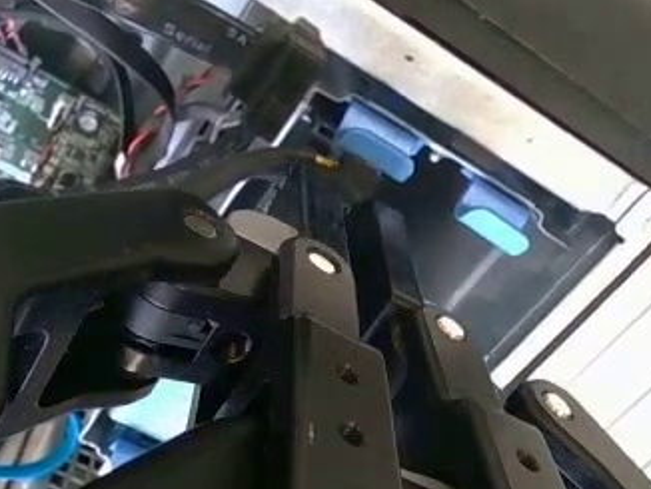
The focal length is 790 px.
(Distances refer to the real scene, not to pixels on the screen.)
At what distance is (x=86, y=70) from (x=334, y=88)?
0.554ft

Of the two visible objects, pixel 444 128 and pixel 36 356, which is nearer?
pixel 36 356

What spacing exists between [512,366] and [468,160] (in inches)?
1.92

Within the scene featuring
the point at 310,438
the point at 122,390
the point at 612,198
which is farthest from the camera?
the point at 612,198

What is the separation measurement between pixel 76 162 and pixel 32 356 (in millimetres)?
230

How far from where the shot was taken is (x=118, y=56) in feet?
0.66

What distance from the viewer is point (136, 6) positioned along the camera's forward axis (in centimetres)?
10.7

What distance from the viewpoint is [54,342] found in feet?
0.31

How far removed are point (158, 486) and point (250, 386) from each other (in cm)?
2.6

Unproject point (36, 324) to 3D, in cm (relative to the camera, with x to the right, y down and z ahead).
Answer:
(-3.3, 0.9, 8.8)

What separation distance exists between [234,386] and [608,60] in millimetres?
86

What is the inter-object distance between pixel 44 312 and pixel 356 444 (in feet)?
0.12

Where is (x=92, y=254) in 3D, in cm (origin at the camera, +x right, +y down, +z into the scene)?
(-2.8, 0.1, 9.3)

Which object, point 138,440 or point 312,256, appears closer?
point 312,256

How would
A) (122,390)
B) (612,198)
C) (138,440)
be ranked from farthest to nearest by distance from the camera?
(138,440)
(612,198)
(122,390)

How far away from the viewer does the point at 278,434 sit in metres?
0.08

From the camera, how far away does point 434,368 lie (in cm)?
11.5

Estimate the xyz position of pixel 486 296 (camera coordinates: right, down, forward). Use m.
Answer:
(0.041, 0.013, 0.202)

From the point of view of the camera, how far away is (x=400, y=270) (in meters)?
0.14

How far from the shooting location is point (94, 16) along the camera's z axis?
193 millimetres

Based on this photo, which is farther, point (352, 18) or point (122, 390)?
point (352, 18)

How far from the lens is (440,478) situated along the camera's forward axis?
0.10 meters

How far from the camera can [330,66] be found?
15.7 cm
